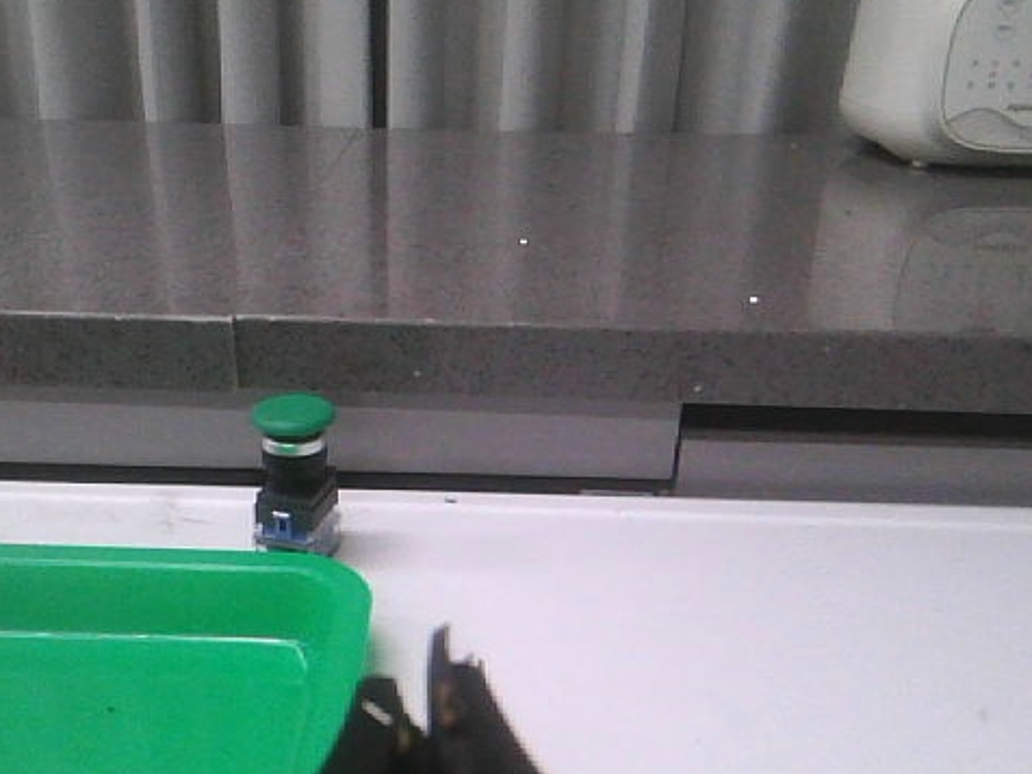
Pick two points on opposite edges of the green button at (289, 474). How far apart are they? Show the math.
Real size ≈ 3.4 cm
Edge pixels: (263, 474), (337, 474)
Size in the image = 337 - 263 = 74 px
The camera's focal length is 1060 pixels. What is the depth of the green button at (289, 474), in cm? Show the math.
Depth = focal length * real size / size in the image = 1060 * 3.4 / 74 = 48.7 cm
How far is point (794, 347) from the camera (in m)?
0.511
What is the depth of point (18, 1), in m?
0.972
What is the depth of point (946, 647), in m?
0.441
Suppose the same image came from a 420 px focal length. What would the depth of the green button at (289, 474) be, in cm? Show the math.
Depth = focal length * real size / size in the image = 420 * 3.4 / 74 = 19.3 cm
